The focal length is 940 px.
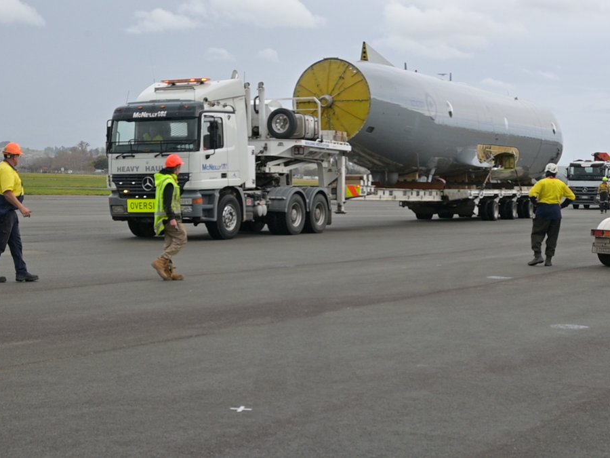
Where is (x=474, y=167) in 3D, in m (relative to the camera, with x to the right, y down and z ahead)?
(5.45, -1.99, 30.09)

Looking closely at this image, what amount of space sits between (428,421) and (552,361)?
212cm

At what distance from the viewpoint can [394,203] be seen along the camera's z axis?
202 ft

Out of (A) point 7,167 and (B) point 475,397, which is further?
(A) point 7,167

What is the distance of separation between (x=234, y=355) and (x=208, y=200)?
42.9 ft

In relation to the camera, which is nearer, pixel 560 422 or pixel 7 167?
pixel 560 422

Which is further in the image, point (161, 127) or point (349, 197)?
point (349, 197)

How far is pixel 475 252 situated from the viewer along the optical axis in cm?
1794

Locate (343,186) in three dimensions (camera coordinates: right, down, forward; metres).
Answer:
(1.04, -1.14, 25.07)

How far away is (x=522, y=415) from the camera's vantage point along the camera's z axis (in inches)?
219

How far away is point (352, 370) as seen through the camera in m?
6.79

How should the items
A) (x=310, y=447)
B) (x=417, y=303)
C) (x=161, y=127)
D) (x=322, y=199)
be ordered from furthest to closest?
(x=322, y=199) → (x=161, y=127) → (x=417, y=303) → (x=310, y=447)

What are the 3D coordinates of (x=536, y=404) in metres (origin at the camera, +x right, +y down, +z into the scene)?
(1.45, 1.10, 5.83)

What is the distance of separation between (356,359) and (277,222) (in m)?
15.6

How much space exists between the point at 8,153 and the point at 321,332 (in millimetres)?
5861

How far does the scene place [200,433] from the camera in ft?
16.9

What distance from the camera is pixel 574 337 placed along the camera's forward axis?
8.21 m

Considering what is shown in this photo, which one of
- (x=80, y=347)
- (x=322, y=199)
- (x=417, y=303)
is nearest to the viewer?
(x=80, y=347)

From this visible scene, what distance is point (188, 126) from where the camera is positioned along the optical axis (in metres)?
20.1

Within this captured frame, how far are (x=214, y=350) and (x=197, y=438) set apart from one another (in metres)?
2.50

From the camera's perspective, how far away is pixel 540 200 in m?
15.1

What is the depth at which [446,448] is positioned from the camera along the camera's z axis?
4.92m

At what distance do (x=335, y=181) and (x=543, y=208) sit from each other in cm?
1068
